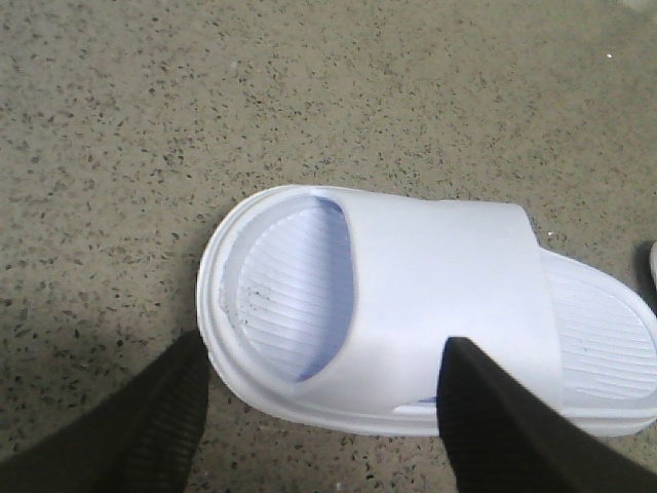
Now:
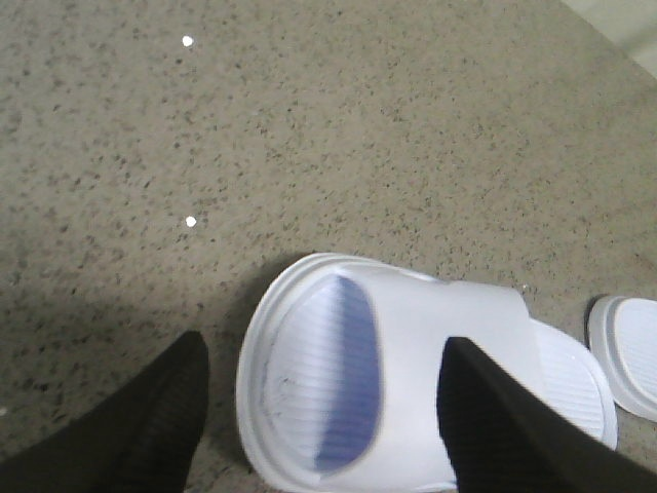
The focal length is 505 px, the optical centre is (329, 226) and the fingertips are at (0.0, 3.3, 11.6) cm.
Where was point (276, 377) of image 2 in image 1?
[243, 287]
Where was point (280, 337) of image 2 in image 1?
[248, 248]
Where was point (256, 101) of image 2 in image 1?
[234, 53]
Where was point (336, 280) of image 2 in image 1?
[316, 206]
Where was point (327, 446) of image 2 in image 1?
[304, 360]
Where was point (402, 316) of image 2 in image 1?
[379, 226]
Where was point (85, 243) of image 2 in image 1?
[56, 174]
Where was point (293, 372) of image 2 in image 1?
[265, 287]
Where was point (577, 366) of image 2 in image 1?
[617, 305]
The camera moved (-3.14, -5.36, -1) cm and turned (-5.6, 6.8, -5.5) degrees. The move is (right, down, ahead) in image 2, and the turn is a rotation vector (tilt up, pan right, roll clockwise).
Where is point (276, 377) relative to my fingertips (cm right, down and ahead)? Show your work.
Same point in image 1: (243, 287)
Lens distortion: small
Corrected for the turn = (243, 287) rotated by (5.6, -6.8, 5.5) degrees = (177, 227)
Parallax in y = 227 − 377 = -150 px
Pixels from centre = 227 − 226 = 1 px
Depth = (focal length × move down − pixels from centre × move ahead) ÷ parallax = (505 × (-5.36) − 1 × (-1)) ÷ (-150) = (-2706.8 − (-1)) ÷ (-150) = -2705.8 ÷ (-150) = 18.0 cm
Right of the camera = (x − centre x) × depth ÷ focal length = (276 − 329) × 18.0 ÷ 505 = -1.9 cm
Down from the camera = (y − centre y) × depth ÷ focal length = (377 − 226) × 18.0 ÷ 505 = 5.4 cm
Offset = (right, down, depth) − fingertips = (-1.9, 5.4, 18.0) − (0.0, 3.3, 11.6) = (-1.9, 2.1, 6.4) cm
Between the fingers? no
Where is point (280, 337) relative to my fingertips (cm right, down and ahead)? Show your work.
Same point in image 1: (248, 248)
Lens distortion: small
Corrected for the turn = (248, 248) rotated by (5.6, -6.8, 5.5) degrees = (186, 188)
Parallax in y = 188 − 337 = -149 px
Pixels from centre = 188 − 226 = -38 px
Depth = (focal length × move down − pixels from centre × move ahead) ÷ parallax = (505 × (-5.36) − (-38) × (-1)) ÷ (-149) = (-2706.8 − 38) ÷ (-149) = -2744.8 ÷ (-149) = 18.4 cm
Right of the camera = (x − centre x) × depth ÷ focal length = (280 − 329) × 18.4 ÷ 505 = -1.8 cm
Down from the camera = (y − centre y) × depth ÷ focal length = (337 − 226) × 18.4 ÷ 505 = 4.0 cm
Offset = (right, down, depth) − fingertips = (-1.8, 4.0, 18.4) − (0.0, 3.3, 11.6) = (-1.8, 0.7, 6.8) cm
Between the fingers? no
